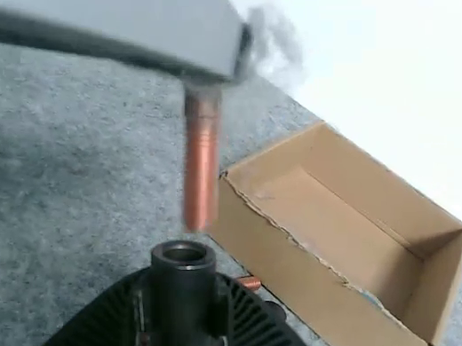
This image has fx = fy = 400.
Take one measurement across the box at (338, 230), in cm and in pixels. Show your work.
Actual size ≈ 15.0 cm
Edge pixels: (254, 154), (444, 327)
Size in the image = √((444 - 254)² + (327 - 154)²) = 257 px
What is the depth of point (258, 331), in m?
0.098
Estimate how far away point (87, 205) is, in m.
0.262
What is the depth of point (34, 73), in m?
0.346
